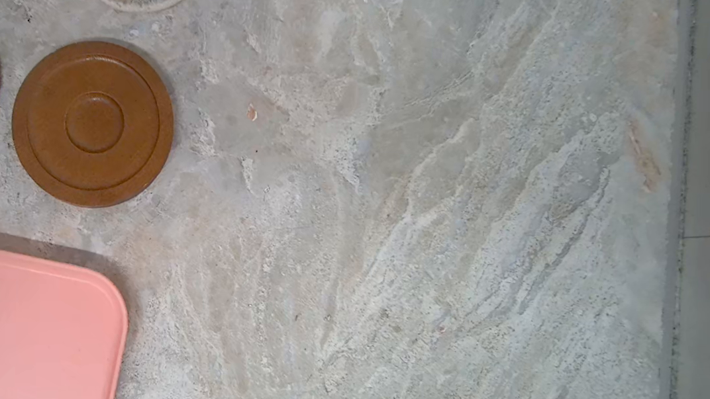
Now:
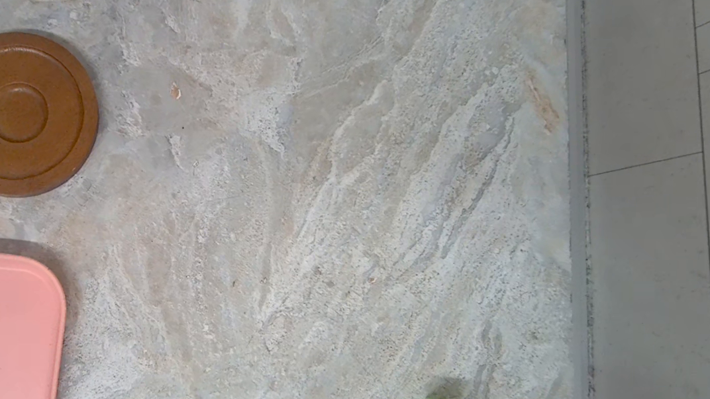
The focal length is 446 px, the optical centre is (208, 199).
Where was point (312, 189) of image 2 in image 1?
[385, 227]
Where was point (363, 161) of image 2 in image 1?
[442, 203]
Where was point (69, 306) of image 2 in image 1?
[129, 323]
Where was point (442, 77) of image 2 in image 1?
[533, 119]
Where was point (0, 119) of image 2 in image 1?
[77, 127]
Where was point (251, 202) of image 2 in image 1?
[320, 234]
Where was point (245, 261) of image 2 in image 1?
[310, 295]
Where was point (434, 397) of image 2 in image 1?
out of view
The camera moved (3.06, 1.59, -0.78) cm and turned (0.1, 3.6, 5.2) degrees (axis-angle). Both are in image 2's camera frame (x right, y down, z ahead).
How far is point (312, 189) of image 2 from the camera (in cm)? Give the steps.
Same point in image 1: (385, 227)
Lens distortion: small
Without the rotation = (385, 227) rotated by (-0.1, -3.6, -5.2) degrees = (355, 213)
Shift in x = 355 - 312 = 43 px
Pixels from centre = 355 - 208 = 147 px
Depth = (focal length * move right - pixels from centre * move ahead) / shift = (446 * 3.06 - 147 * (-0.78)) / 43 = (1364.76 - (-114.66)) / 43 = 1479.42 / 43 = 34.4 cm
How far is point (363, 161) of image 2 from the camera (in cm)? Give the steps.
Same point in image 1: (442, 203)
Lens distortion: small
Without the rotation = (442, 203) rotated by (-0.1, -3.6, -5.2) degrees = (407, 184)
Shift in x = 407 - 363 = 44 px
Pixels from centre = 407 - 208 = 199 px
Depth = (focal length * move right - pixels from centre * move ahead) / shift = (446 * 3.06 - 199 * (-0.78)) / 44 = (1364.76 - (-155.22)) / 44 = 1519.98 / 44 = 34.5 cm
